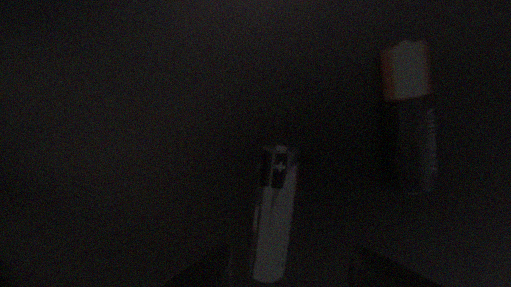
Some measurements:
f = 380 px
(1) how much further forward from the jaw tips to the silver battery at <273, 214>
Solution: The silver battery at <273, 214>: 0.051 m.
